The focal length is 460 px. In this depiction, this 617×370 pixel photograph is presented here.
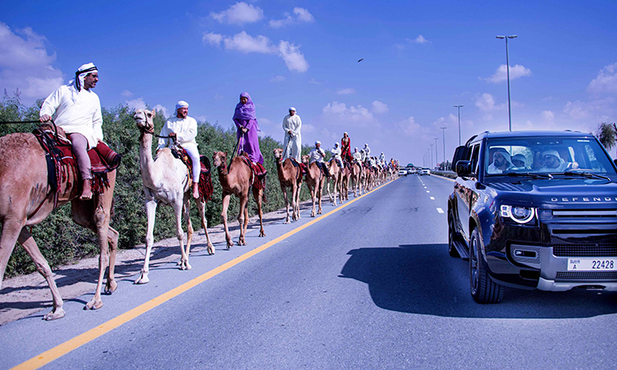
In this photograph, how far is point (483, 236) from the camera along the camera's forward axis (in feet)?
15.7

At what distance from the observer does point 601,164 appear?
5.73 metres

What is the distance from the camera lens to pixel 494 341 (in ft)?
13.3

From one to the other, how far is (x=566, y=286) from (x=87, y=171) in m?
5.21

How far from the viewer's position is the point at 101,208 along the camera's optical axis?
5844 millimetres

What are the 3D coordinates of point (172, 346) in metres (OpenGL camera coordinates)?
(-1.23, -1.46, -4.14)

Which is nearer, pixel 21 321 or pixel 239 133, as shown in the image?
pixel 21 321

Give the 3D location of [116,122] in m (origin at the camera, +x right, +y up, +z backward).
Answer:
(-4.39, 1.42, -10.49)

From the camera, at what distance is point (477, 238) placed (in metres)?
5.16

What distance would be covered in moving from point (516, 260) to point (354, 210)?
43.3 ft

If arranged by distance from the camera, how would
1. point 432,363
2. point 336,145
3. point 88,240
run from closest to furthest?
point 432,363, point 88,240, point 336,145

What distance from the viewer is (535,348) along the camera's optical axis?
3.88 meters

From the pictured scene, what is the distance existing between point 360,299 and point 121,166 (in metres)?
6.81

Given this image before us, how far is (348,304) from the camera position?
527 centimetres

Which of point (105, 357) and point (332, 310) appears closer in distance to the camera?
point (105, 357)

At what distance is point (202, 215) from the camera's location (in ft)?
29.8

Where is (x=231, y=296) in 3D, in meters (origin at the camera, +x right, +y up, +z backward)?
(-0.96, -1.40, -5.75)

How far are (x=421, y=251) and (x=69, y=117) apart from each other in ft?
20.2

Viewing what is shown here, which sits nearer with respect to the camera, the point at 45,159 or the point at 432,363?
the point at 432,363

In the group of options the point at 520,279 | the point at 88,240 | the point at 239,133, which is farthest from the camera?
the point at 239,133

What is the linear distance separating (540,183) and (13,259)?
7.84m

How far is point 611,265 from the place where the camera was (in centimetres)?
421

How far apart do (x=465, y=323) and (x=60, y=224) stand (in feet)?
22.9
